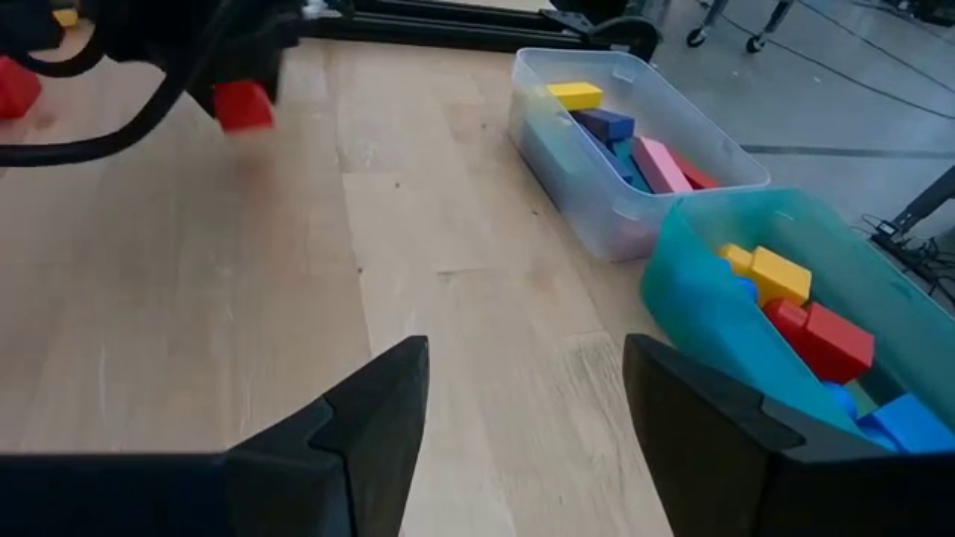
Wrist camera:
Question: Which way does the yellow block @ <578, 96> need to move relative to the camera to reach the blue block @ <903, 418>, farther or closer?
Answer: Closer

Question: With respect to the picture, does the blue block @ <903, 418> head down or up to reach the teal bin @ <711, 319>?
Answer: Up

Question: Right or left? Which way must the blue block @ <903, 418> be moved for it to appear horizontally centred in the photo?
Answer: Left

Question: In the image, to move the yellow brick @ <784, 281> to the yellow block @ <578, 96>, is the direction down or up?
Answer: Up

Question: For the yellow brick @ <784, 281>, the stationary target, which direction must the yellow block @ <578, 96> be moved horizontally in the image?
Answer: Right

